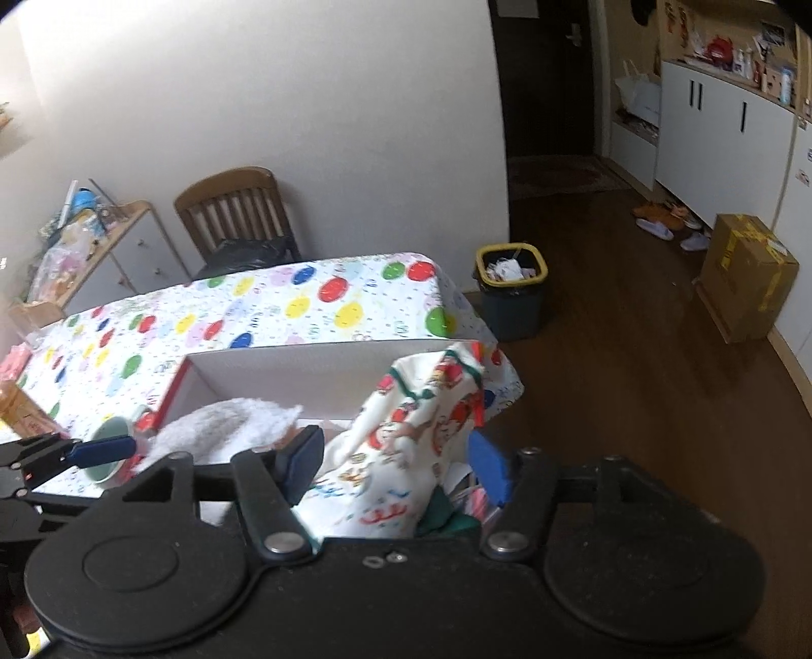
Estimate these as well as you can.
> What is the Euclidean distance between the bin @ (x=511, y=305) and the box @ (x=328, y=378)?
981 millimeters
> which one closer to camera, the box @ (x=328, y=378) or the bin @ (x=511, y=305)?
the box
